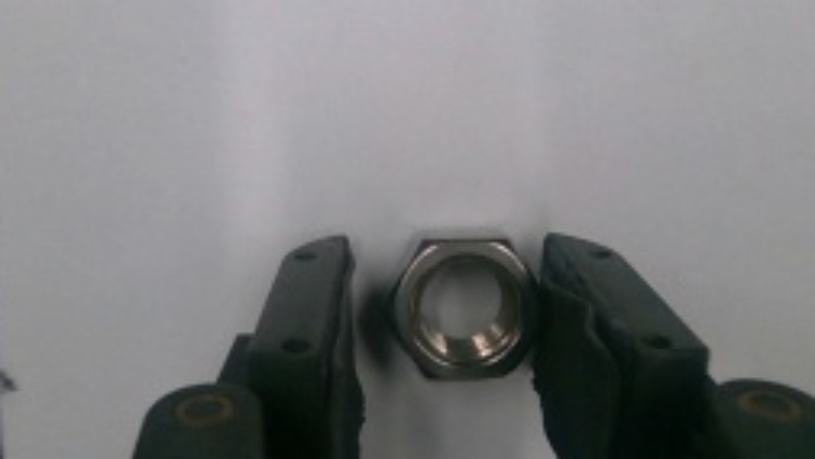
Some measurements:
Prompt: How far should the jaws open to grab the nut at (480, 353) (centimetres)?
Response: 1.8 centimetres

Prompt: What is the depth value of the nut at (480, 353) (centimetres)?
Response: 9.0 centimetres

